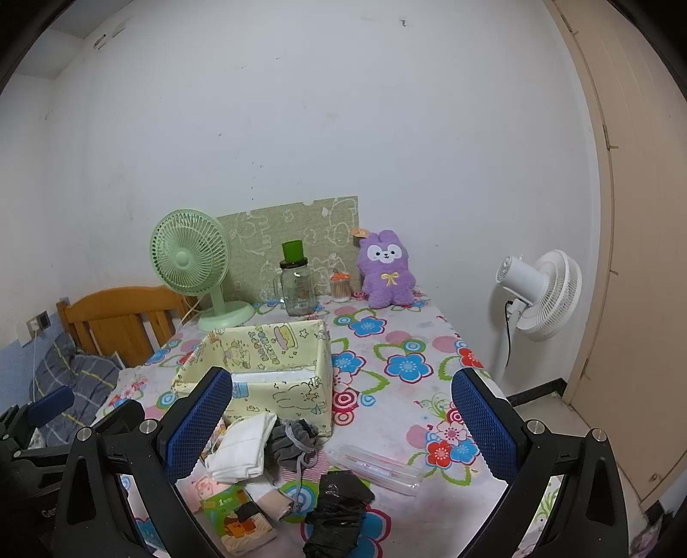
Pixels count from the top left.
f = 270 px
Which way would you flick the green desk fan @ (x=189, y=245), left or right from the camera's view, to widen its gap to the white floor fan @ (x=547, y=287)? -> left
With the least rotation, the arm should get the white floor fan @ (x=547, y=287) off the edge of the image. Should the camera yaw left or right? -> left
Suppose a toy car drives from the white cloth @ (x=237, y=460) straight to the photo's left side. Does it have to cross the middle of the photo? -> no
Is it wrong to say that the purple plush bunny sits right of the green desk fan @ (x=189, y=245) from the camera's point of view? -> no
